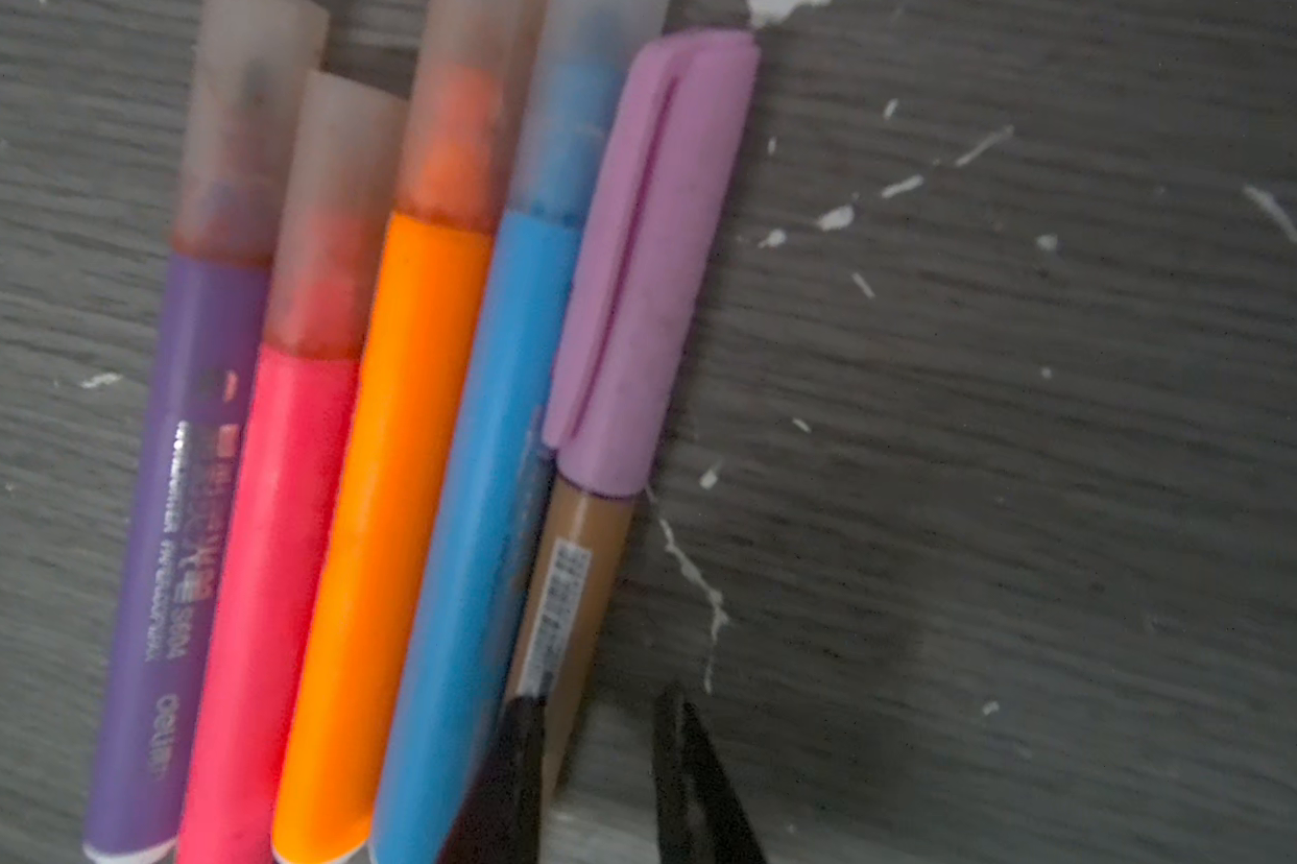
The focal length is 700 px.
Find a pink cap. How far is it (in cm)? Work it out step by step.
Position in the image: (679, 125)
Edge pixels: (583, 240), (703, 272)
Apparent span = √((703 − 583)² + (272 − 240)²) = 124 px
True span ≈ 1.6 cm
Depth = focal length × true span ÷ apparent span = 700 × 1.6 ÷ 124 = 9.0 cm
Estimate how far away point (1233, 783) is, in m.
0.094
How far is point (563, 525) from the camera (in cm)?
9.7
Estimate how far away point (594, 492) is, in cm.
9.5
